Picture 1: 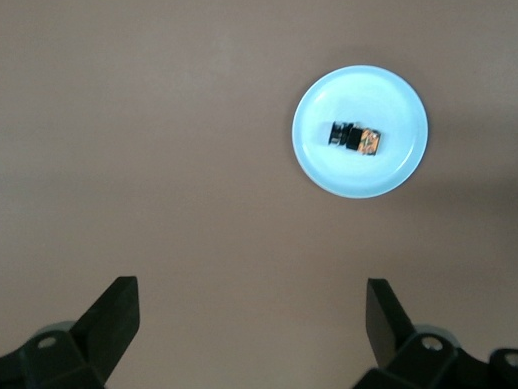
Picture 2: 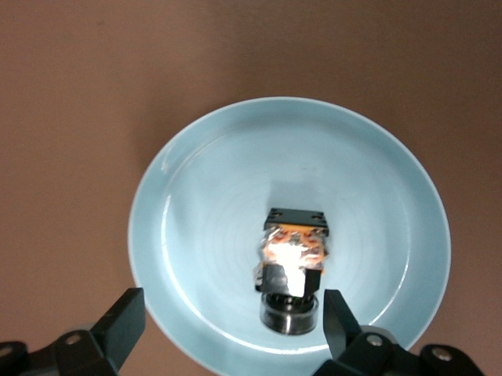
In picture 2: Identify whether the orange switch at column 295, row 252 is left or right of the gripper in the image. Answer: Right
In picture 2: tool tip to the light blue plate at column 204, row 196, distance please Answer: 6.8 cm
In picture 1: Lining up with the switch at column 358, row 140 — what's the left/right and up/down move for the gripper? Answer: Right: 12.1 cm, then up: 4.7 cm
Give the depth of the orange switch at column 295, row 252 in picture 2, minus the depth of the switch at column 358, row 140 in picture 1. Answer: -36.8 cm
